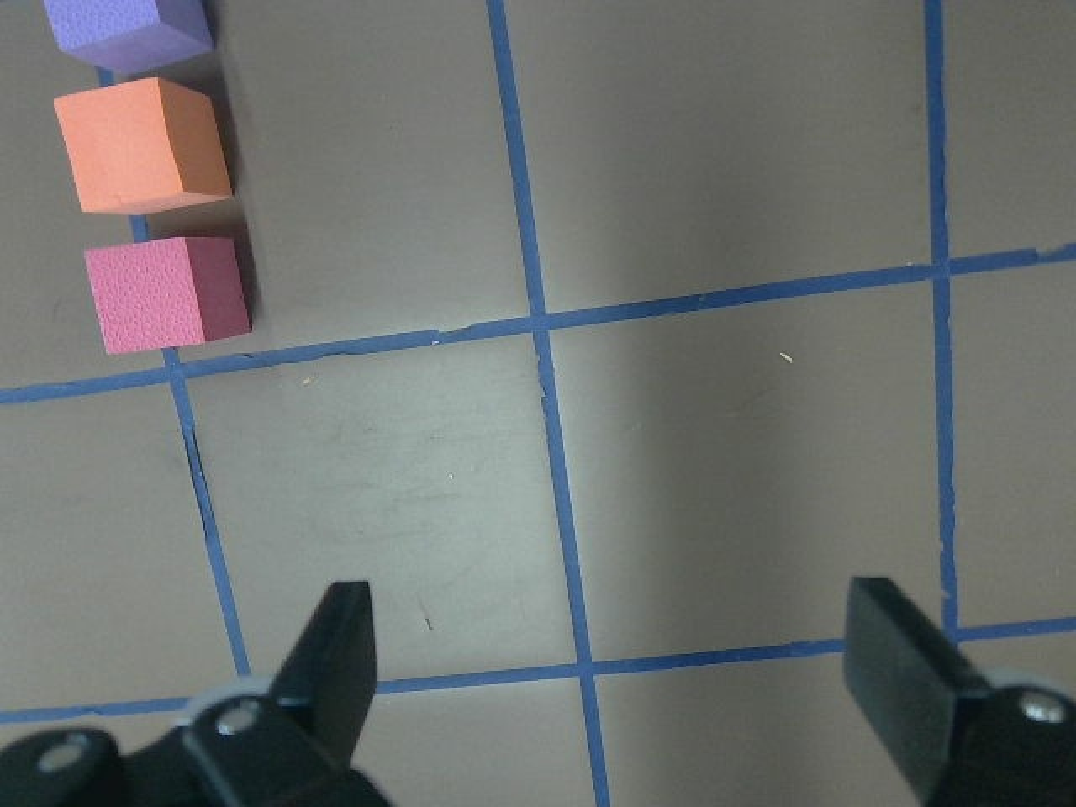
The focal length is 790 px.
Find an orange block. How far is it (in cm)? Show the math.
Position in the image: (143, 142)
Edges: (71, 164), (215, 130)
Size in the image = sqrt((215 - 71)^2 + (164 - 130)^2) = 148 px
Physical size ≈ 7.9 cm
Distance from the camera = focal length * physical size / size in the image = 790 * 7.9 / 148 = 42.2 cm
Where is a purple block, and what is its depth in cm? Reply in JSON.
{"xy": [118, 34], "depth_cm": 40.7}
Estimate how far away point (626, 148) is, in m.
0.46
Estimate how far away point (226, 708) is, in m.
0.10
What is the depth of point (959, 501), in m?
0.49
